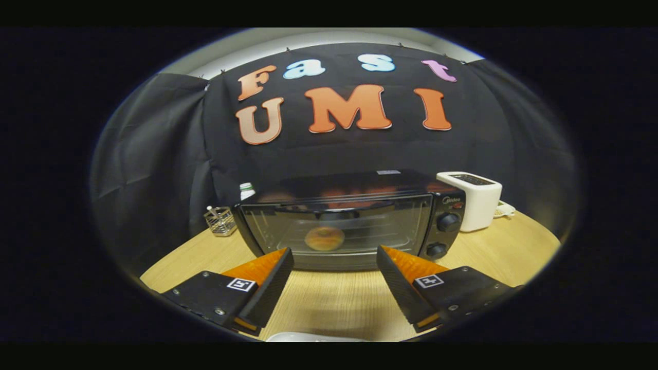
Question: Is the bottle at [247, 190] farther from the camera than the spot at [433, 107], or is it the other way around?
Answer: The spot at [433, 107].

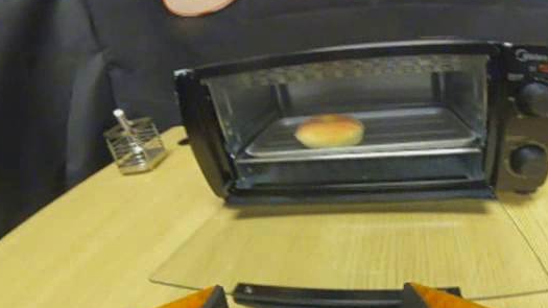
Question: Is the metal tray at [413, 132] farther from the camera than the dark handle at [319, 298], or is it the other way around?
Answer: The metal tray.

